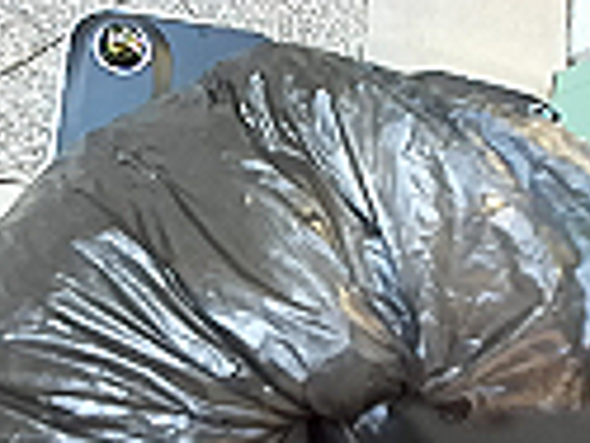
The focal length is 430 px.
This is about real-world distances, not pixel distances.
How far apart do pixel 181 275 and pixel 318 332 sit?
0.040 m

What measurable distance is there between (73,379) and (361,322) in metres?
0.079

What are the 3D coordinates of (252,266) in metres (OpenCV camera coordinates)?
(-0.012, 0.012, 0.118)

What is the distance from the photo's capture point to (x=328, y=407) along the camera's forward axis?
0.112 metres

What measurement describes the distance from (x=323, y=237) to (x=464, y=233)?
0.133ft

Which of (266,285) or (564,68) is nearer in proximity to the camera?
(266,285)

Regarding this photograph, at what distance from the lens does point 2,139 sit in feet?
2.235

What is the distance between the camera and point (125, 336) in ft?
0.366

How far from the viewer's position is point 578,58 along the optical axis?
3.638 feet

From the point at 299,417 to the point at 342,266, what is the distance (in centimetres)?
4.1

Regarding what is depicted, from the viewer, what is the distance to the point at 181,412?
0.109 metres

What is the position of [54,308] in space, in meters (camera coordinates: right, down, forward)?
(-0.069, 0.025, 0.119)

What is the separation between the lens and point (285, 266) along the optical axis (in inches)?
4.59

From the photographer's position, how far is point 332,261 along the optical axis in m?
0.119

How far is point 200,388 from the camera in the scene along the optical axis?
116 mm

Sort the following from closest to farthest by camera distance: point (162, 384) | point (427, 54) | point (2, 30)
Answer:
point (162, 384), point (2, 30), point (427, 54)

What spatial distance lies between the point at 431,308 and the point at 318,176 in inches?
1.91

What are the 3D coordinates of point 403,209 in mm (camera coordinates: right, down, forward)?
(31, -3, 126)

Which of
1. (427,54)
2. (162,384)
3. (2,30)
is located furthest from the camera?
(427,54)

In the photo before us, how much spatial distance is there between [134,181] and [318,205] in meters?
0.061

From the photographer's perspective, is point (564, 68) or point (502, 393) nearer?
point (502, 393)

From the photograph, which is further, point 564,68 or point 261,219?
point 564,68

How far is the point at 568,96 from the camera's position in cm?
108.8
